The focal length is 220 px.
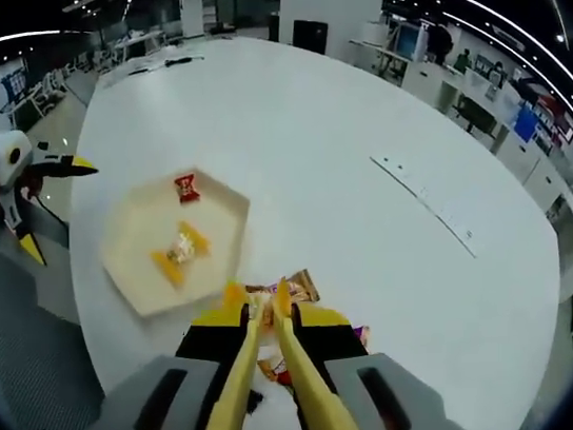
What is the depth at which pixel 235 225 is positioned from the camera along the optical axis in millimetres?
292

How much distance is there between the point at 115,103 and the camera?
55.3 cm

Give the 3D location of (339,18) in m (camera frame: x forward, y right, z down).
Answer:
(1.801, 0.681, -2.296)

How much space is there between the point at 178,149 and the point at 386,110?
596 millimetres

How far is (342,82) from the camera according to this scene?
70.0 cm

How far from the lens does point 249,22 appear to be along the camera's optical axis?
4181 millimetres

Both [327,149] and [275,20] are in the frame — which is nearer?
[327,149]

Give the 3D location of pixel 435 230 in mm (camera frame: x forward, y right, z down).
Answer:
(324, 260, 29)

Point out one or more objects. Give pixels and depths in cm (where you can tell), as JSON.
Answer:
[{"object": "cream hexagonal plate", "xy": [138, 264], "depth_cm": 24.3}, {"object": "yellow-and-white wrapped candy", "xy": [180, 251], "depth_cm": 24.1}, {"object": "grey mesh chair", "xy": [14, 348]}, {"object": "red wrapped candy", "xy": [186, 187], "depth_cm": 30.8}, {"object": "thin white strip", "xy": [425, 200], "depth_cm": 36.4}]

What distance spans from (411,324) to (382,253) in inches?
4.32

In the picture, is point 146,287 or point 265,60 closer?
point 146,287

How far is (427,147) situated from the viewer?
0.487m

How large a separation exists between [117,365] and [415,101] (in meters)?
1.102

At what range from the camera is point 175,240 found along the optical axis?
271mm

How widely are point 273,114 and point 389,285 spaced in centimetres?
44.1

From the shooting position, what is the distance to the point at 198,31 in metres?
3.993

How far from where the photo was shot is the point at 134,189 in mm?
282

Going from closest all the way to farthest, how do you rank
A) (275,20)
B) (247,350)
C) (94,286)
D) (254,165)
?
(247,350)
(94,286)
(254,165)
(275,20)
